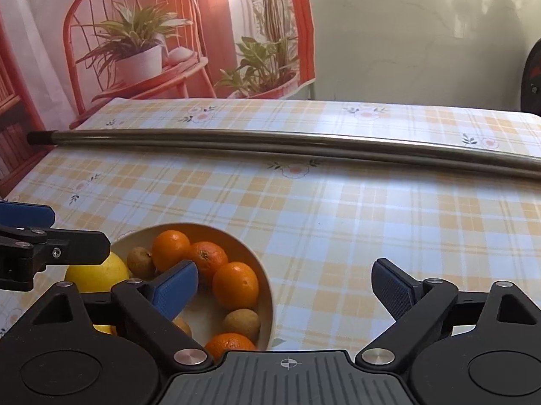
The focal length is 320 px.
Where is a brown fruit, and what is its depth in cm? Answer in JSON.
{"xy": [242, 323], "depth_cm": 21.5}
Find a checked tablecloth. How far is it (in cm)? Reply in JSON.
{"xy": [384, 222], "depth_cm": 30.2}
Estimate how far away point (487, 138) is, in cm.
38.8
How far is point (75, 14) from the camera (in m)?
0.576
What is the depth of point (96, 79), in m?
0.705
